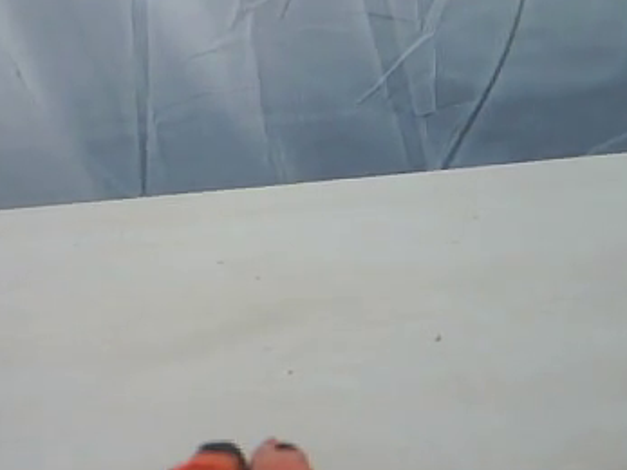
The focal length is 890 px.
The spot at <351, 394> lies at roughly 46 centimeters from the camera.
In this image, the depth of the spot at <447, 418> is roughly 44 centimeters.
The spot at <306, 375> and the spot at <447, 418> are 8 centimeters apart.
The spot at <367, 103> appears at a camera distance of 84 centimeters.
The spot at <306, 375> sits 48 centimeters from the camera.
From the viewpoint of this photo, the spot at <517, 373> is 47 centimeters away.
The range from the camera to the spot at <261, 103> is 84 centimeters.
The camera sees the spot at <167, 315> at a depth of 55 centimeters.
